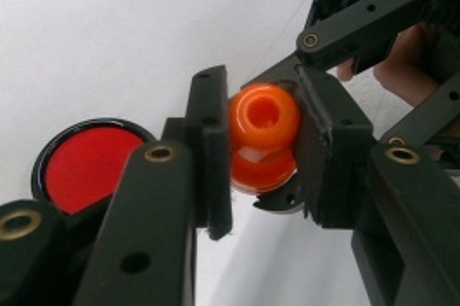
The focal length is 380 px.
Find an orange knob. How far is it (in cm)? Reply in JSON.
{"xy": [263, 111], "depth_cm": 10.4}
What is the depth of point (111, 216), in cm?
6.2
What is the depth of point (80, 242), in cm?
7.3
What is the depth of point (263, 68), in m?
0.276
